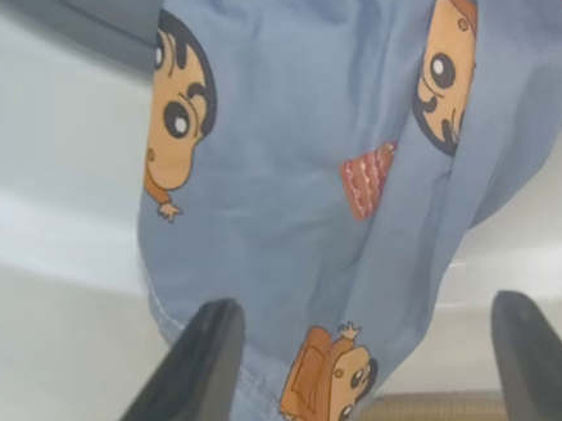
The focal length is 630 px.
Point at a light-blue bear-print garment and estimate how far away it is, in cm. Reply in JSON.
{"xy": [375, 45], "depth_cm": 16.0}
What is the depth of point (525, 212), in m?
0.23
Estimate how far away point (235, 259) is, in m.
0.17
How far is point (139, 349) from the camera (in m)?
0.25
